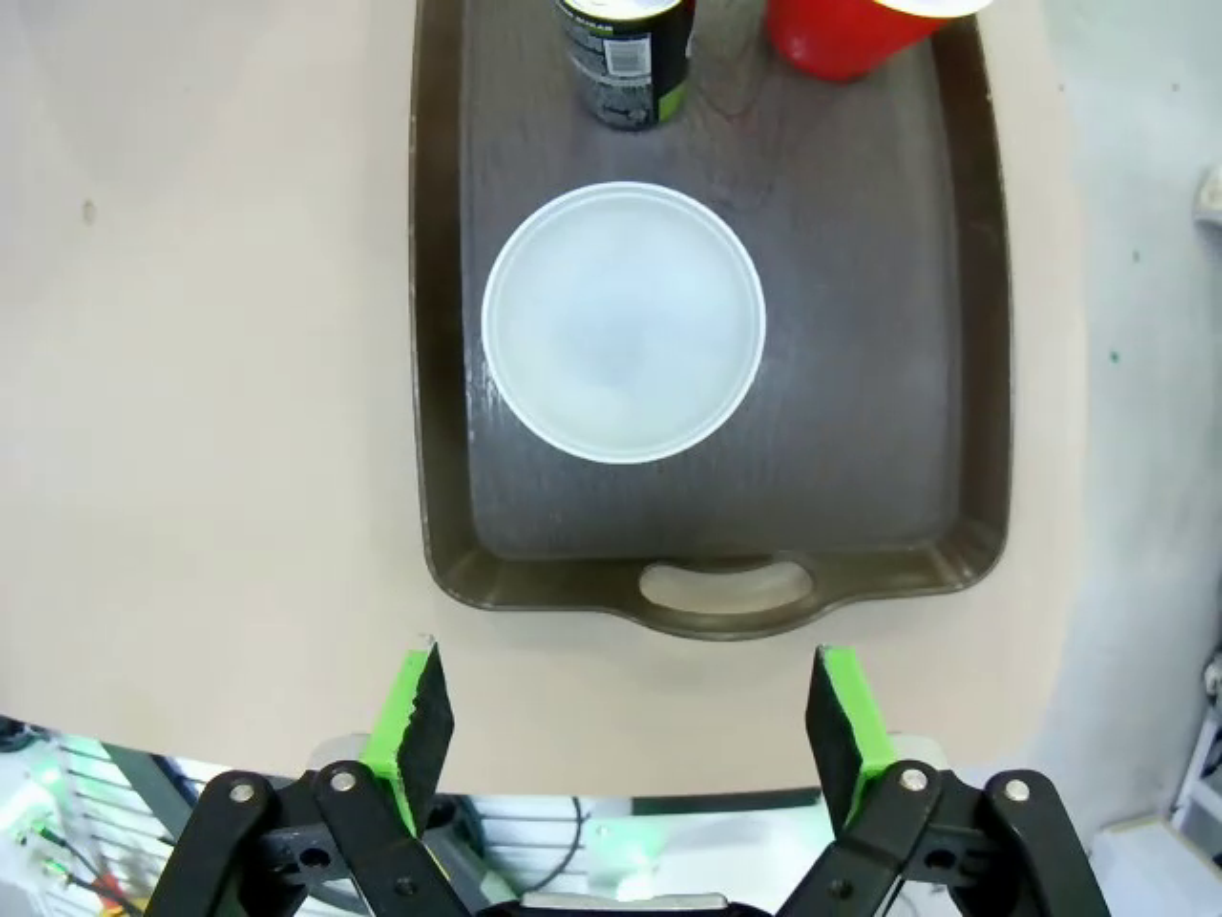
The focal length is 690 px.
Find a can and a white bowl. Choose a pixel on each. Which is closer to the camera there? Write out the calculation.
Can: at (623, 58), depth: about 22.3 cm
White bowl: at (623, 321), depth: about 32.2 cm
Depths: 22.3 < 32.2
Closer to the camera: can
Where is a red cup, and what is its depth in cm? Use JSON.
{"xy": [842, 35], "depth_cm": 24.2}
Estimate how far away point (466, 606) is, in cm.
35.0
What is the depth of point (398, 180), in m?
0.318
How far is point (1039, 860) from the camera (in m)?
0.070
